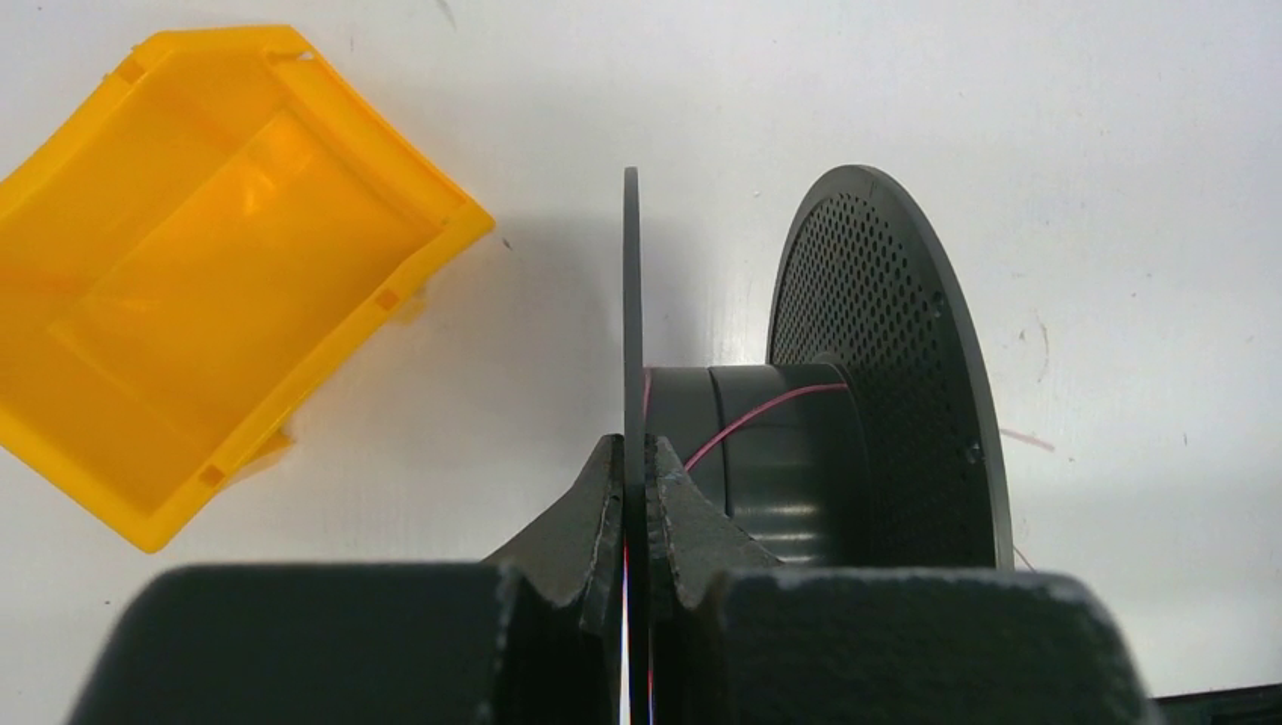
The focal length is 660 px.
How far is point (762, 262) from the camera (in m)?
0.35
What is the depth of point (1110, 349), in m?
0.40
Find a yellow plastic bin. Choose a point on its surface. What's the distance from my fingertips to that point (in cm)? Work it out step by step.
Where the fingertips would meet: pixel (643, 450), depth ≈ 14.9 cm
Yellow plastic bin: pixel (229, 218), depth ≈ 29.8 cm
Forward = object depth - fingertip depth = 29.8 - 14.9 = 14.9 cm
Right of the fingertips ≈ -19.1 cm
Down from the fingertips ≈ -8.7 cm
Distance = √(forward² + right² + down²) = √(14.9² + (-19.1)² + (-8.7)²) = 25.7 cm
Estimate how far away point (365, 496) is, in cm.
31.4
